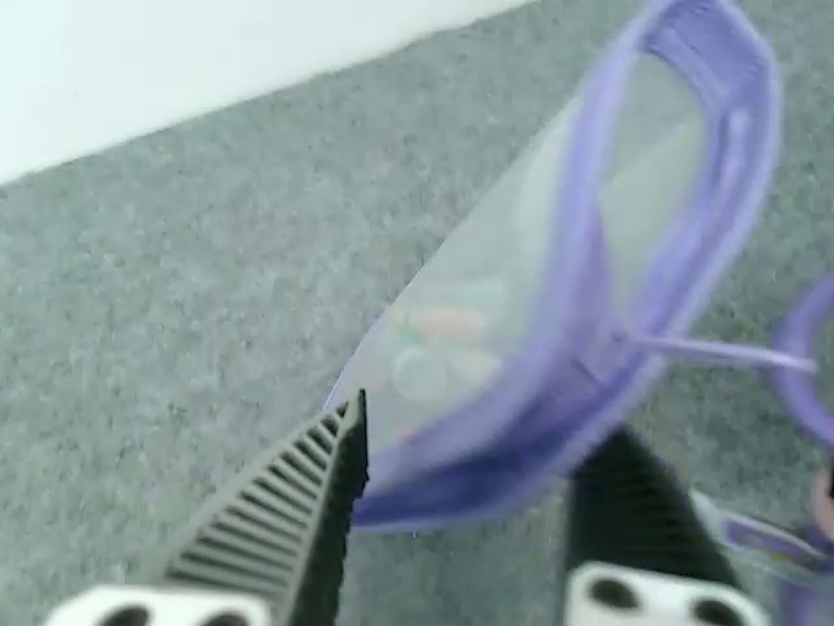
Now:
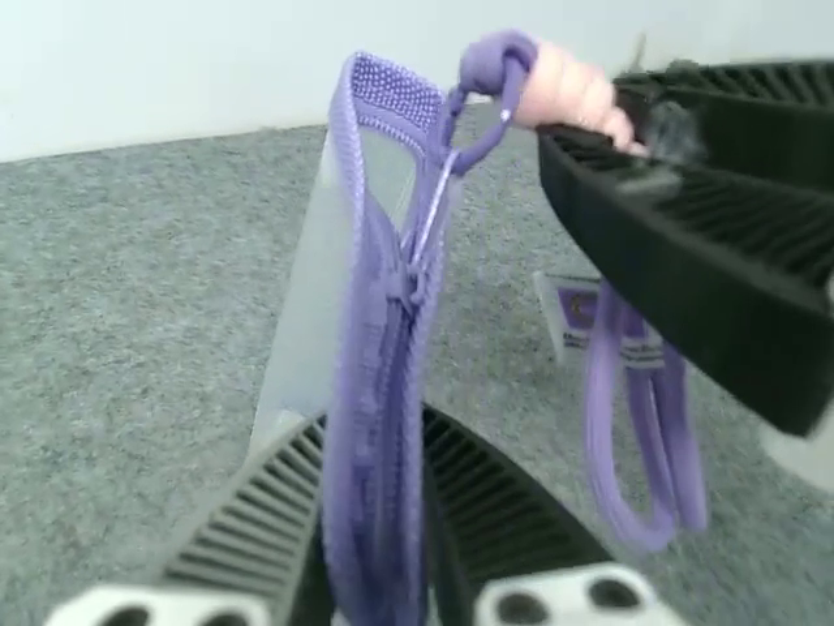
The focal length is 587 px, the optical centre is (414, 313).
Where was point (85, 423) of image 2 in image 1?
[201, 379]
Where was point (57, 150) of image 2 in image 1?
[131, 134]
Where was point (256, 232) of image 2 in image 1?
[326, 178]
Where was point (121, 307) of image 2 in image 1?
[214, 270]
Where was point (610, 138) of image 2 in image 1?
moved
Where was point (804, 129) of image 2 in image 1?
moved
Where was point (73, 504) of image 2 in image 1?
[203, 452]
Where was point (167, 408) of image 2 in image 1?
[272, 356]
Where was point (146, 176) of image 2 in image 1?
[215, 143]
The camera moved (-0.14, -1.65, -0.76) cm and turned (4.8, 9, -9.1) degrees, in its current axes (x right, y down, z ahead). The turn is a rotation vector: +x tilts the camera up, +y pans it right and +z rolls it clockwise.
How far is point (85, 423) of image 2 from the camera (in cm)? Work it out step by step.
In image 1: (201, 379)
Lens distortion: small
With the camera's turn undone = (201, 379) rotated by (-4.8, -9, 9.1) degrees = (74, 391)
Shift in y = 391 - 423 = -32 px
Pixels from centre = 391 - 313 = 78 px
Depth = (focal length * move down - pixels from centre * move ahead) / shift = (587 * (-1.65) - 78 * (-0.76)) / (-32) = (-968.55 - (-59.28)) / (-32) = -909.27 / (-32) = 28.4 cm
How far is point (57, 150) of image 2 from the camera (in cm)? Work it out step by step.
In image 1: (131, 134)
Lens distortion: small
With the camera's turn undone = (131, 134) rotated by (-4.8, -9, 9.1) degrees = (48, 121)
Shift in y = 121 - 150 = -29 px
Pixels from centre = 121 - 313 = -192 px
Depth = (focal length * move down - pixels from centre * move ahead) / shift = (587 * (-1.65) - (-192) * (-0.76)) / (-29) = (-968.55 - 145.92) / (-29) = -1114.47 / (-29) = 38.4 cm
